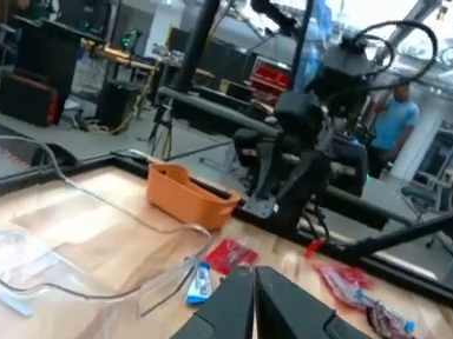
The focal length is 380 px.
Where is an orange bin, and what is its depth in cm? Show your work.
Location: (188, 201)
Edges: (149, 175), (228, 218)
Apparent span = sqrt((228 - 149)^2 + (218 - 175)^2) = 90 px
Real span ≈ 15.0 cm
Distance from the camera = focal length * real span / apparent span = 380 * 15.0 / 90 = 63.3 cm
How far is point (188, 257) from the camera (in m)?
0.519
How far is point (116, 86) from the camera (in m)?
4.368
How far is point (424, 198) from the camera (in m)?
4.164
